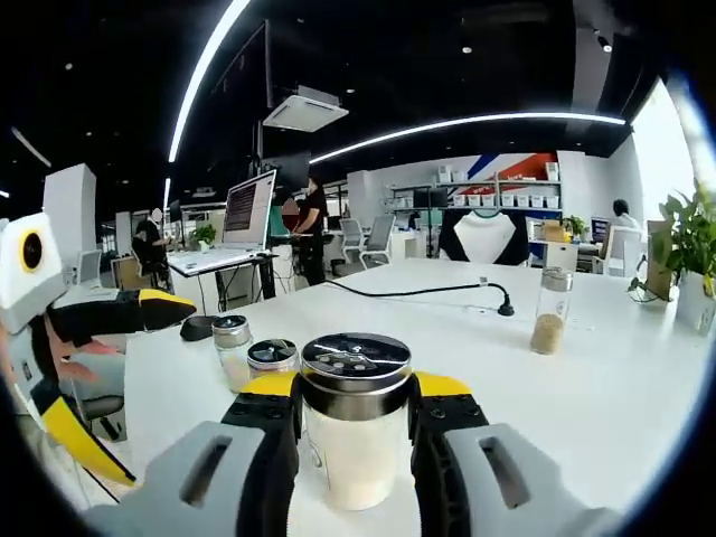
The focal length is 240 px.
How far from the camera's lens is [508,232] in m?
0.938

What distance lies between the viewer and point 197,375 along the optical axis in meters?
0.248

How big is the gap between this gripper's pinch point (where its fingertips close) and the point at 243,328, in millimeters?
165

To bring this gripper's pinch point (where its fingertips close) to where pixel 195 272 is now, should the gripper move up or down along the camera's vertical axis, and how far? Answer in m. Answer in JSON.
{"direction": "up", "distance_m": 0.044}

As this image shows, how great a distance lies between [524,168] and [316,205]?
441.7 centimetres

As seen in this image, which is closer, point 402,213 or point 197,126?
point 197,126

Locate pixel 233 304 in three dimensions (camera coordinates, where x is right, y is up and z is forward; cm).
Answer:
(-145.9, -44.8, 253.9)

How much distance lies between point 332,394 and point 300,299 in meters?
0.519

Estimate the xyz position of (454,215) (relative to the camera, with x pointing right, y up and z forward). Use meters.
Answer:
(0.516, 0.270, 1.125)

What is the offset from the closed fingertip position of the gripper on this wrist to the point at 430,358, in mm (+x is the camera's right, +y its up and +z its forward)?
(92, -70, 168)

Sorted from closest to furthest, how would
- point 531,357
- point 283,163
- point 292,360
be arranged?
1. point 292,360
2. point 531,357
3. point 283,163

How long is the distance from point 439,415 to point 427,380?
28 millimetres

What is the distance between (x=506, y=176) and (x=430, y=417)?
540.7 cm

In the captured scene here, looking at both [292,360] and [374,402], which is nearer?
[374,402]

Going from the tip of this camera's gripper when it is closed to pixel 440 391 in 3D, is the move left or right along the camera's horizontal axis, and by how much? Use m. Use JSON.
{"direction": "right", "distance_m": 0.023}

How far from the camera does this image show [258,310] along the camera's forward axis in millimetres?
512

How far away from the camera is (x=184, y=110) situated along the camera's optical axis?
1.785 m

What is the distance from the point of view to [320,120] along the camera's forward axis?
2877mm

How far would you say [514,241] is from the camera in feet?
2.987

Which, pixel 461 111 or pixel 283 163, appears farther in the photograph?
pixel 461 111

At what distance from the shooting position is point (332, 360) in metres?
0.101

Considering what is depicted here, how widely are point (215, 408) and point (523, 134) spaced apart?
5.561 metres

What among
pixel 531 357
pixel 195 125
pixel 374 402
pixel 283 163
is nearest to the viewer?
pixel 374 402

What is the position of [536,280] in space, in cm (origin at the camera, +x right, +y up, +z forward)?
(59.6, -4.2, 60.7)

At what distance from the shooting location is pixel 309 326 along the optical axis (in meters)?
0.426

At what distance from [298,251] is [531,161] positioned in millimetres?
4814

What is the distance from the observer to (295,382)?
0.095 metres
